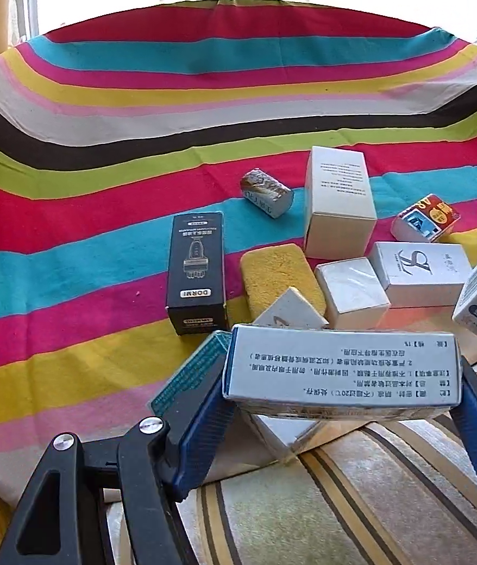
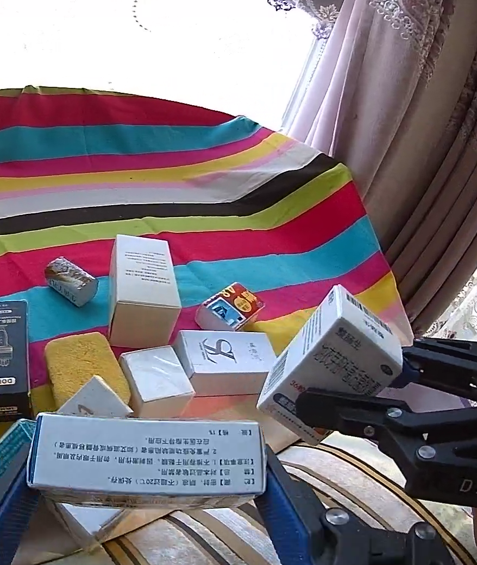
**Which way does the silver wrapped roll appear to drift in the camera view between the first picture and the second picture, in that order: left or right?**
left

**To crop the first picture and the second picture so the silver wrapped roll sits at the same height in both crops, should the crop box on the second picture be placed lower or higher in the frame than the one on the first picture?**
lower

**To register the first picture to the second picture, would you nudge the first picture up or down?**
down

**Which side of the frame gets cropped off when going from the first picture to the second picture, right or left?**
left

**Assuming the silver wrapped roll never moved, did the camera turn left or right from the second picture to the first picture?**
left

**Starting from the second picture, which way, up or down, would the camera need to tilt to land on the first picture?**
down

